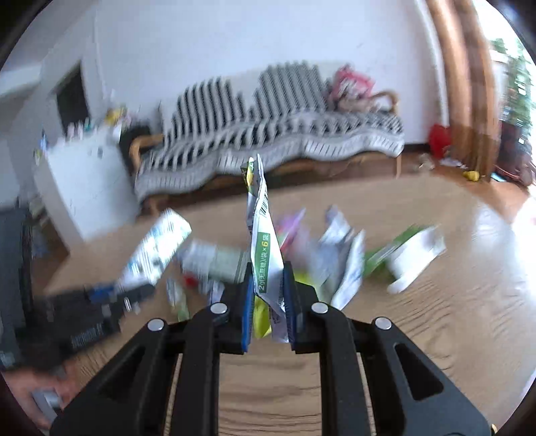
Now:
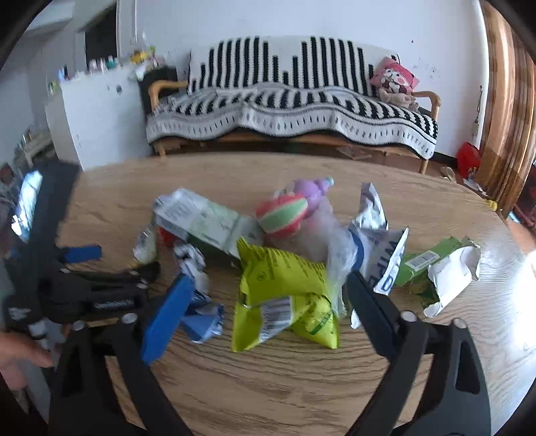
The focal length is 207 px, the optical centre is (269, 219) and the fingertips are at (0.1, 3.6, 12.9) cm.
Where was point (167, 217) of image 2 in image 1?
[191, 264]
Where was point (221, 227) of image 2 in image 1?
[230, 263]
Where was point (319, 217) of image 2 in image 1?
[298, 241]
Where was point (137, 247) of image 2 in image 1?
[169, 293]
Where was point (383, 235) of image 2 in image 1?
[343, 243]
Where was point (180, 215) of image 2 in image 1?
[200, 261]
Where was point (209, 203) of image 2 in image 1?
[218, 247]
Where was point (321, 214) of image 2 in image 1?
[299, 238]
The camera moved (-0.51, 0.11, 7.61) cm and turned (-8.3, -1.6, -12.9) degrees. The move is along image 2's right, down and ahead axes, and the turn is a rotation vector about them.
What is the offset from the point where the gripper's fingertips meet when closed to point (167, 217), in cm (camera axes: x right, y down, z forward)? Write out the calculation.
Same point in image 1: (191, 264)
Lens distortion: small
Without the rotation = (191, 264) rotated by (8.3, 1.6, 12.9) degrees = (194, 216)
Parallax in x = 194 - 167 = 27 px
Pixels from centre = 194 - 269 = -75 px
Depth = (focal length × move right - pixels from centre × move ahead) / parallax = (207 × (-0.51) - (-75) × 7.61) / 27 = (-105.57 - (-570.75)) / 27 = 465.18 / 27 = 17.2 cm
Right of the camera ≈ -9.3 cm
Down from the camera ≈ -0.2 cm
From the fingertips = (right, down, depth) - fingertips = (-9.3, -0.2, 17.2) - (0.1, 3.6, 12.9) = (-9.4, -3.8, 4.3) cm
Would closing now pinch that exact spot? no
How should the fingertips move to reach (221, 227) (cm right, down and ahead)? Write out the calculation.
Same point in image 1: (230, 263)
Lens distortion: small
Without the rotation = (230, 263) rotated by (8.3, 1.6, 12.9) degrees = (231, 224)
Parallax in x = 231 - 221 = 10 px
Pixels from centre = 231 - 269 = -38 px
Depth = (focal length × move right - pixels from centre × move ahead) / parallax = (207 × (-0.51) - (-38) × 7.61) / 10 = (-105.57 - (-289.18)) / 10 = 183.61 / 10 = 18.4 cm
Right of the camera ≈ -4.4 cm
Down from the camera ≈ 0.7 cm
From the fingertips = (right, down, depth) - fingertips = (-4.4, 0.7, 18.4) - (0.1, 3.6, 12.9) = (-4.5, -2.9, 5.5) cm
Would closing now pinch that exact spot? no
